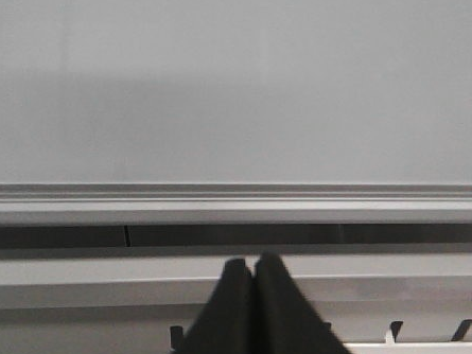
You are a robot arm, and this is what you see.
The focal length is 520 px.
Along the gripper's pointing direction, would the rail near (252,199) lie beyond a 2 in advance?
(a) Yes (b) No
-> a
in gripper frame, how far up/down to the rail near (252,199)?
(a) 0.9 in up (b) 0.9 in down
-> b
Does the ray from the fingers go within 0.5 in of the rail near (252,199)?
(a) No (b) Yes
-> a
